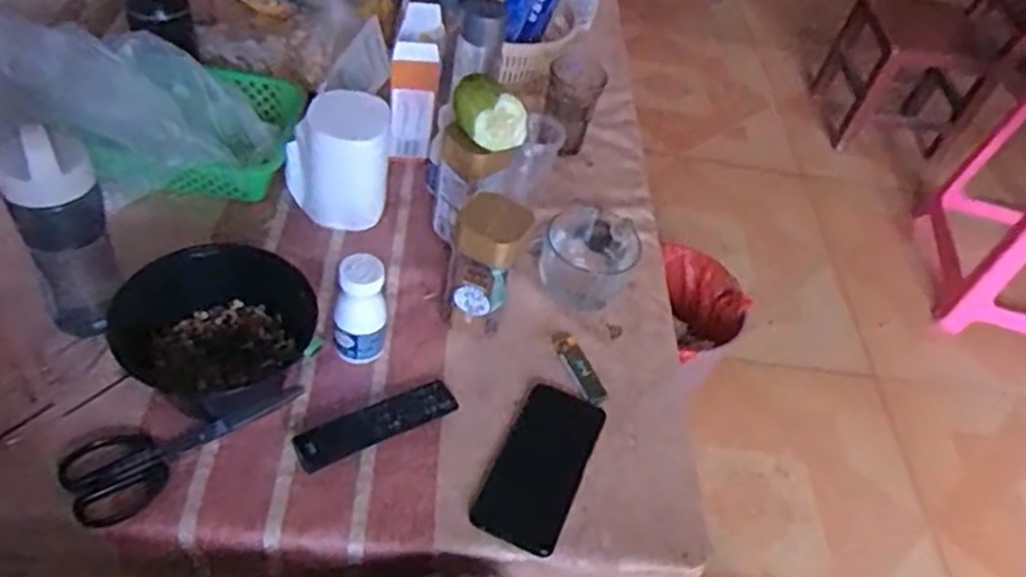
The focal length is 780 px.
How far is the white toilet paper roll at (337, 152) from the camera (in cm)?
84.9
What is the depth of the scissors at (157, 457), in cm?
66.5
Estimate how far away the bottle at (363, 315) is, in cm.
72.7
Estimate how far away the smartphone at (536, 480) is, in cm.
70.6
